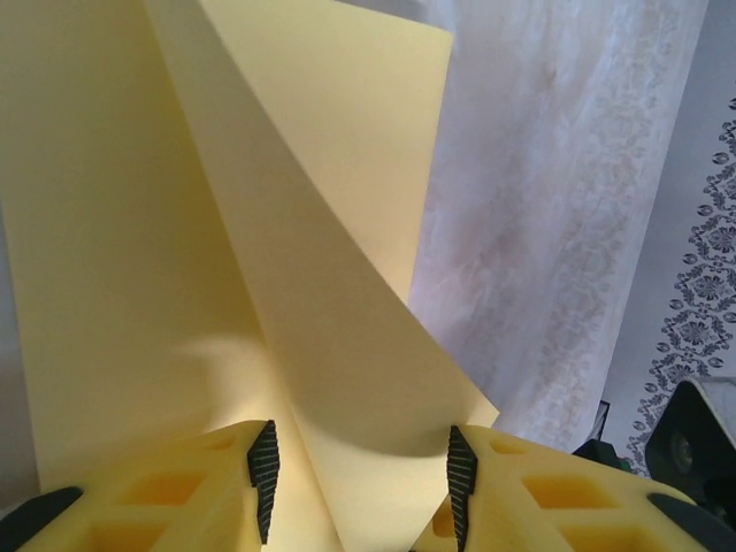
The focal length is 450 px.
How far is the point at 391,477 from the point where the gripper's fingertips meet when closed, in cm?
2.3

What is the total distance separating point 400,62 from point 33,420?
10.8 cm

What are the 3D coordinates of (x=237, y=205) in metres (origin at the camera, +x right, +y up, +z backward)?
(-0.023, 0.014, -0.083)

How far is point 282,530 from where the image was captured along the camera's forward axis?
4.94 inches

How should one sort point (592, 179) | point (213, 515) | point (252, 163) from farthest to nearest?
point (592, 179), point (252, 163), point (213, 515)

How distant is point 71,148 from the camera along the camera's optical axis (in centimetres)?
6.5

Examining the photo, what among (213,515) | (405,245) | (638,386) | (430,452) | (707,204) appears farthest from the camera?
(638,386)

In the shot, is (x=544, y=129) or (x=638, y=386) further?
(x=638, y=386)

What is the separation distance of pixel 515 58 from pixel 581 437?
48.5cm

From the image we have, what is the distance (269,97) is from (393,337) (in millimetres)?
54

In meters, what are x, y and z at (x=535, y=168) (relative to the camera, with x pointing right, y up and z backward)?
(0.079, 0.050, -0.202)

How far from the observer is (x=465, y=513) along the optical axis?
0.285 feet

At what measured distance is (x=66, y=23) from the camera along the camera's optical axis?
0.061 meters

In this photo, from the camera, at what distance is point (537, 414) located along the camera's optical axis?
1.064 feet

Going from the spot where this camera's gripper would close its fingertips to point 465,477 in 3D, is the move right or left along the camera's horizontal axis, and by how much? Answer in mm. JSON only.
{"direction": "right", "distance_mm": 19}

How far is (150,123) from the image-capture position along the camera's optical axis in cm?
7.2

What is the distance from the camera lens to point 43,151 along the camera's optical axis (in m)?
0.062

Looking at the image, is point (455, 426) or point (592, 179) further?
point (592, 179)

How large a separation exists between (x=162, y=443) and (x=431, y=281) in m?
0.098

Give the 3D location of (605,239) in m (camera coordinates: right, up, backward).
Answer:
(0.192, 0.031, -0.352)

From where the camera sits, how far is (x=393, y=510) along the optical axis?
120 millimetres

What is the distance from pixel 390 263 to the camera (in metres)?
0.133

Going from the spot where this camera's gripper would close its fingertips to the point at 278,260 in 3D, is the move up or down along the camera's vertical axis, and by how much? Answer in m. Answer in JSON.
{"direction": "up", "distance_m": 0.038}

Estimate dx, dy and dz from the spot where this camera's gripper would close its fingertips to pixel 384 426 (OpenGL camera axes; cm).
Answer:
(0.5, 0.2, -0.7)

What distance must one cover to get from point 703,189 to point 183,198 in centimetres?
62.6

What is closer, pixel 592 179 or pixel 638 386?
pixel 592 179

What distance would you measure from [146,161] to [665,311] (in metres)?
0.650
